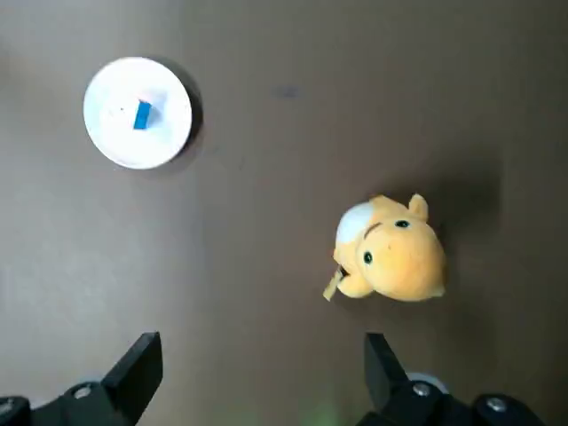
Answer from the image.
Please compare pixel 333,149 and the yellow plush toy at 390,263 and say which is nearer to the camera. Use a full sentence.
Depth-wise, of pixel 333,149 and the yellow plush toy at 390,263, the nearer is the yellow plush toy at 390,263.

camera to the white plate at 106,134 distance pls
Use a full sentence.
From the lens, the white plate at 106,134 is about 23.5 inches away.

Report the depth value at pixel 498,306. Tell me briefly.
Pixel 498,306 appears at a camera distance of 25.7 inches.

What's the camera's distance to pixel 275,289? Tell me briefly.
Along the camera's viewing axis, pixel 275,289 is 25.4 inches out.

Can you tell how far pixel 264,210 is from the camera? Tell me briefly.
From the lens, pixel 264,210 is about 24.7 inches away.

